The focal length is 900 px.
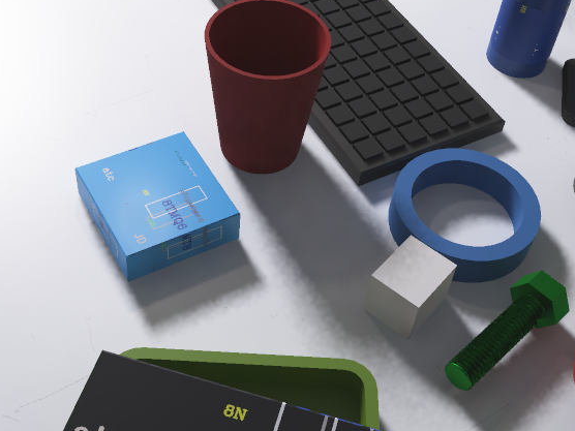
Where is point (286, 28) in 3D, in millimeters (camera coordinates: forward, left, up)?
(616, 0, 127)

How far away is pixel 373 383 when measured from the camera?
1.673ft

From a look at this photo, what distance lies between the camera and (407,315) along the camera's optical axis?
0.544 metres

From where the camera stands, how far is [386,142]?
0.644 metres

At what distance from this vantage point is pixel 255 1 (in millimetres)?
603

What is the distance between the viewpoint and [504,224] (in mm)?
626

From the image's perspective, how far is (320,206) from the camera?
62.4 centimetres

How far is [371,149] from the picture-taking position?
0.639 meters

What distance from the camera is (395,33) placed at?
0.724 metres

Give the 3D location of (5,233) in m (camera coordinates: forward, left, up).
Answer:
(0.588, 0.183, -0.011)

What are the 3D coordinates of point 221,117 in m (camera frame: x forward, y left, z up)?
(0.607, 0.044, 0.066)

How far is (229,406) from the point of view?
0.204 metres
